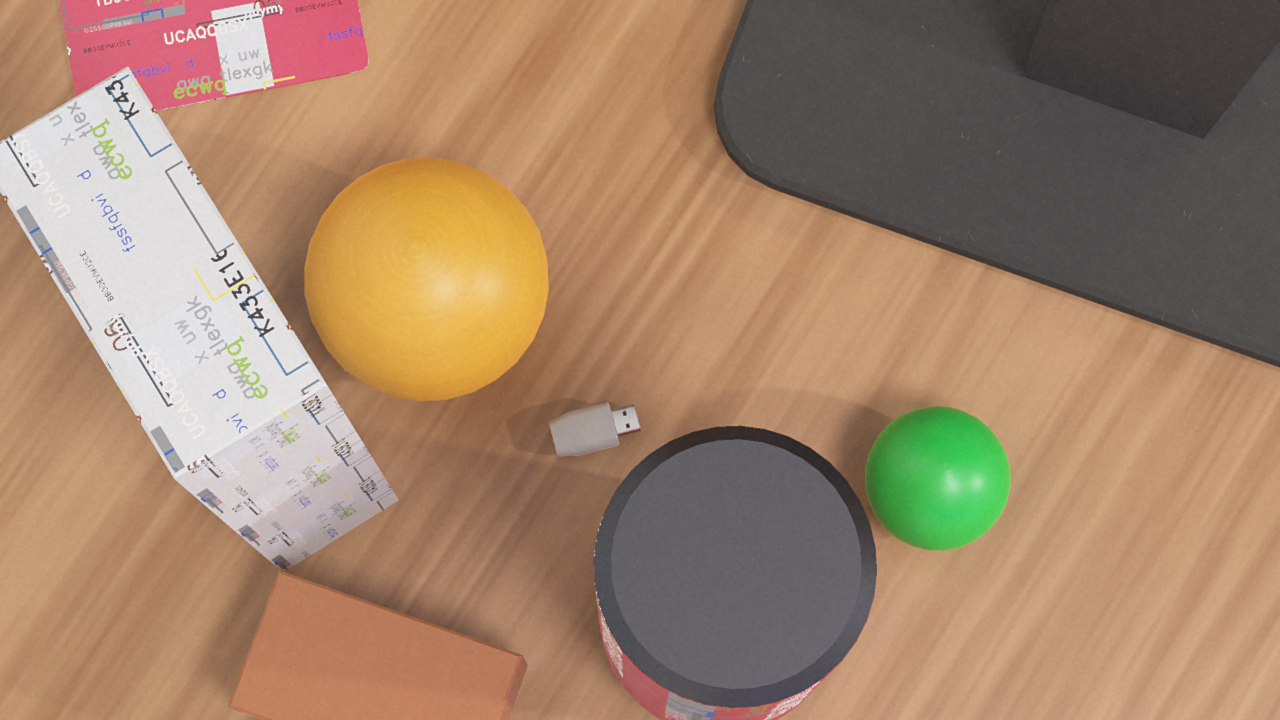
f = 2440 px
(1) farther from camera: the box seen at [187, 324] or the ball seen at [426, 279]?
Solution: The ball.
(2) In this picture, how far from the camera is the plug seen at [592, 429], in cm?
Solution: ~68.7 cm.
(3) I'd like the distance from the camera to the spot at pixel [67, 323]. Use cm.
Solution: ~70.1 cm.
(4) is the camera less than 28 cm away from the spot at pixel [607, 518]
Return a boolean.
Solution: False
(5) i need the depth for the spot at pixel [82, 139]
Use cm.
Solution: ~53.8 cm.
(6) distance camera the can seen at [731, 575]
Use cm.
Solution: ~56.4 cm.
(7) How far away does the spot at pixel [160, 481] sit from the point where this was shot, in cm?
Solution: ~69.2 cm.
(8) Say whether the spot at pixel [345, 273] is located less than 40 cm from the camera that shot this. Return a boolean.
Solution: False
